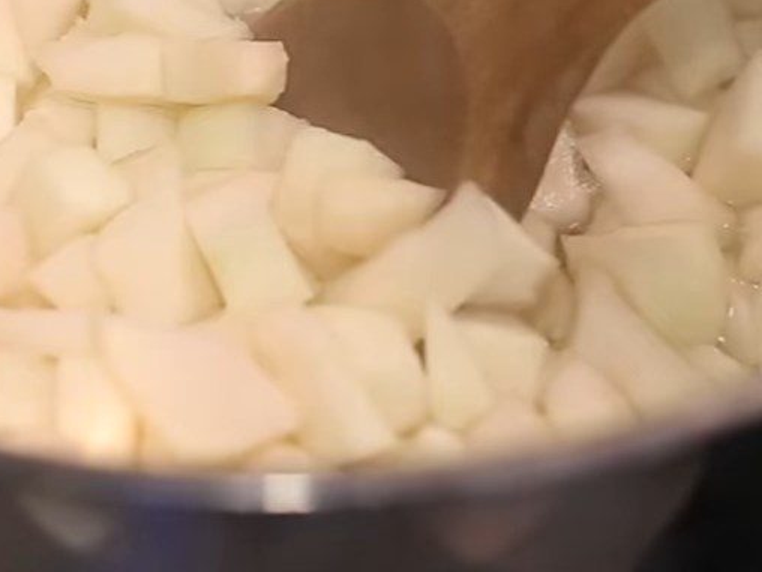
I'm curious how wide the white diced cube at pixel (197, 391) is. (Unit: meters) ~0.019 metres
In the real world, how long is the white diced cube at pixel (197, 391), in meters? ~0.032 metres
